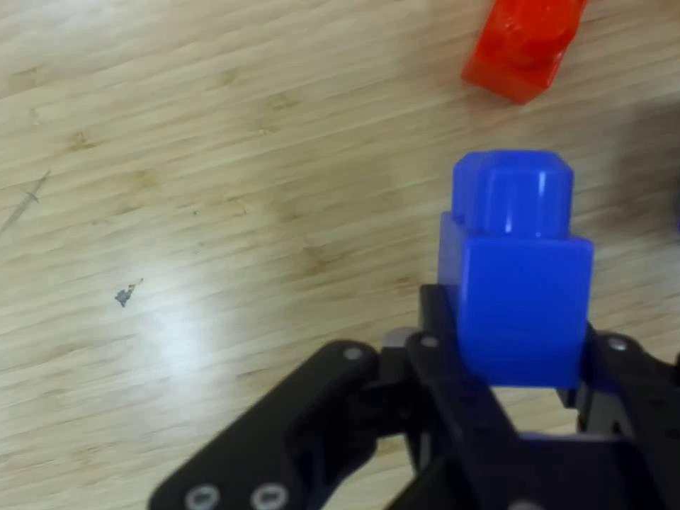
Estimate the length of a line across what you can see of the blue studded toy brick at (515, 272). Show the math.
Physical span ≈ 6.2 cm
Edges: (510, 386), (521, 151)
Span in pixels = √((521 − 510)² + (386 − 151)²) = 235 px
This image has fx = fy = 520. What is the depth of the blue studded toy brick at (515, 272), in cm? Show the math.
Distance = focal length × physical span ÷ span in pixels = 520 × 6.2 ÷ 235 = 13.7 cm
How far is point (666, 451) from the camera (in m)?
0.084
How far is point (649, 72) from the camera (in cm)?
22.6
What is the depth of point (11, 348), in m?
0.242
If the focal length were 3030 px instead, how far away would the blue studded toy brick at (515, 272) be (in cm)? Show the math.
Distance = focal length × physical span ÷ span in pixels = 3030 × 6.2 ÷ 235 = 79.9 cm
